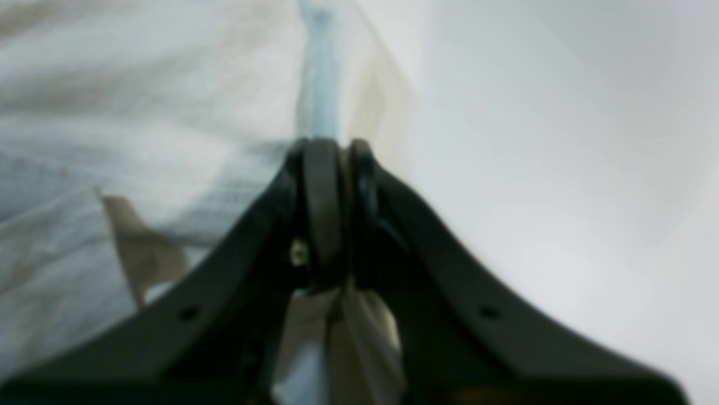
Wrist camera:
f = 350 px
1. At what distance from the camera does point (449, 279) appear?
6.6 cm
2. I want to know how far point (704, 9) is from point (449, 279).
15.2 cm
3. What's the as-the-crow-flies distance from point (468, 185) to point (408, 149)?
2.4 cm
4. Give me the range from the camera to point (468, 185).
12.1 cm
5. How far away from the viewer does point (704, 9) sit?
13.0 cm
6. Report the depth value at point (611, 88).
12.6 cm
